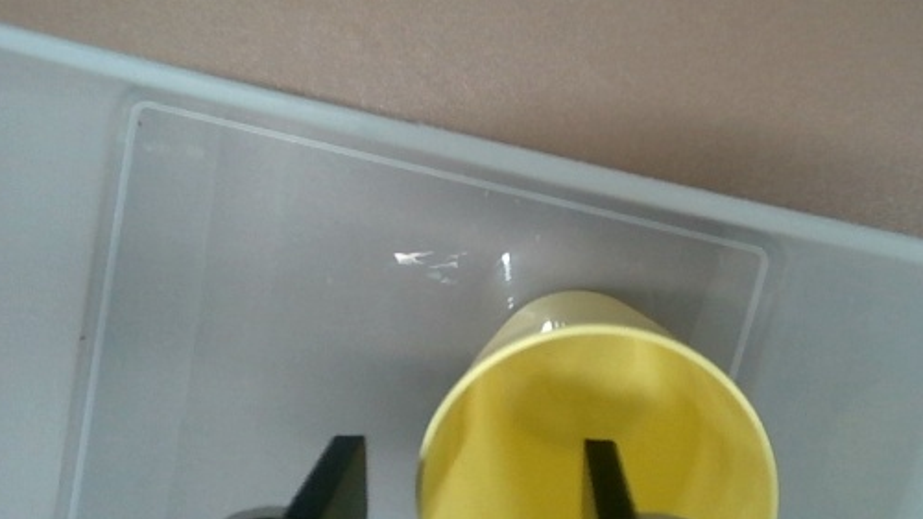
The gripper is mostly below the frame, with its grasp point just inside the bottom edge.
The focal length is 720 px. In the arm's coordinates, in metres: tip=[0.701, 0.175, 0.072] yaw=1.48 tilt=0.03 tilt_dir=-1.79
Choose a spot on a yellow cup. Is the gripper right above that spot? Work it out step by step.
Yellow cup: pixel (578, 366)
Going straight down, the gripper lands at: (482, 452)
Offset right in the picture ~ 0.028 m
Offset up in the picture ~ 0.013 m
Picture right, in the arm's axes = (cos(yaw), sin(yaw)) = (cos(1.48), sin(1.48)) = (0.091, 0.996)
Picture up, in the arm's axes = (-sin(yaw), cos(yaw)) = (-0.996, 0.091)
Move = offset right * picture right + offset up * picture up = 0.028 * (0.091, 0.996) + 0.013 * (-0.996, 0.091) = (-0.010, 0.029) m
Goal = tip + move = (0.701, 0.175) + (-0.010, 0.029) = (0.691, 0.204) m
Length of the move = sqrt((-0.010)**2 + 0.029**2) = 0.031 m
Lined up (within 0.02 m)? 0.031 >= 0.02, so no
